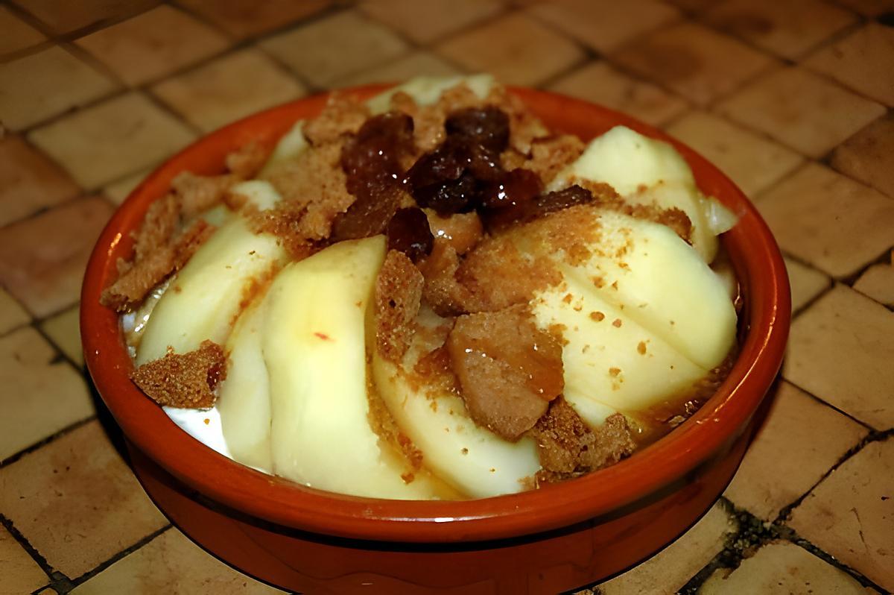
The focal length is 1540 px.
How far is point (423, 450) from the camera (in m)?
0.296
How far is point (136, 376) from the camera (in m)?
0.307
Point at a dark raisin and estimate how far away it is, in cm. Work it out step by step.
Pixel: (480, 127)
Endpoints: (447, 119), (508, 133)
Apparent size = sqrt((508 - 447)^2 + (133 - 119)^2) = 63 px
Physical size: about 1.4 cm
Depth = focal length * physical size / apparent size = 1540 * 1.4 / 63 = 34.2 cm
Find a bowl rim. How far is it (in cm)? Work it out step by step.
Pixel: (439, 514)
Endpoints: (91, 374), (778, 368)
Apparent size = sqrt((778 - 91)^2 + (374 - 368)^2) = 687 px
Physical size: about 13.2 cm
Depth = focal length * physical size / apparent size = 1540 * 13.2 / 687 = 29.6 cm
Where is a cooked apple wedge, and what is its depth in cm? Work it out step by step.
Pixel: (329, 376)
Endpoints: (313, 255), (345, 493)
Apparent size = sqrt((345 - 313)^2 + (493 - 255)^2) = 240 px
Physical size: about 4.6 cm
Depth = focal length * physical size / apparent size = 1540 * 4.6 / 240 = 29.5 cm
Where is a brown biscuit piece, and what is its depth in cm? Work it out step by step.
Pixel: (504, 370)
Endpoints: (481, 312), (529, 429)
Apparent size = sqrt((529 - 481)^2 + (429 - 312)^2) = 126 px
Physical size: about 2.4 cm
Depth = focal length * physical size / apparent size = 1540 * 2.4 / 126 = 29.3 cm
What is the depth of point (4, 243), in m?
0.405
